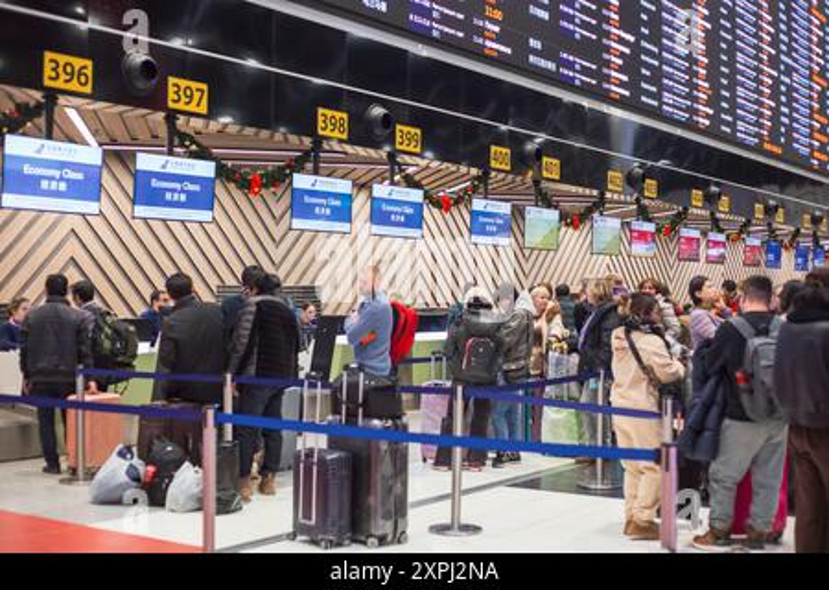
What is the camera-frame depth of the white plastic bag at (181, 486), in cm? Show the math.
Edge pixels: (186, 460), (186, 512)
Real size across the line of sight: about 29.0 cm
Apparent size = 512 - 460 = 52 px
Focal length: about 1040 px
Distance from the camera = focal length * real size / apparent size = 1040 * 29.0 / 52 = 580.0 cm
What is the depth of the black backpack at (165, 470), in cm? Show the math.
Edge pixels: (179, 445), (149, 505)
Real size across the line of sight: about 39.0 cm
Apparent size = sqrt((179 - 149)^2 + (505 - 445)^2) = 67 px
Distance from the camera = focal length * real size / apparent size = 1040 * 39.0 / 67 = 605.4 cm
